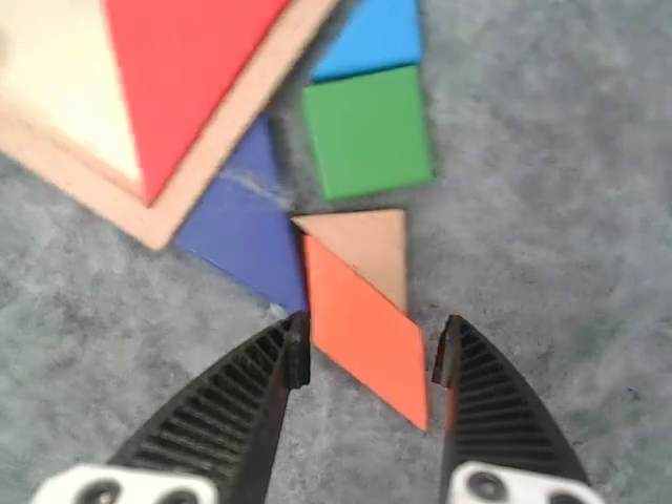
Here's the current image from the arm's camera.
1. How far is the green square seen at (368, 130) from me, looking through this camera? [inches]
5.8 inches
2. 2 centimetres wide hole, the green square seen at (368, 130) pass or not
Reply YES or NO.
NO
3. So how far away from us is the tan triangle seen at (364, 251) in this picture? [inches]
6.0 inches
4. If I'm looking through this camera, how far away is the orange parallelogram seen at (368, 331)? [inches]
6.1 inches
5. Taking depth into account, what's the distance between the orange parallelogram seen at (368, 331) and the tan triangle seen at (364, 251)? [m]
0.026 metres
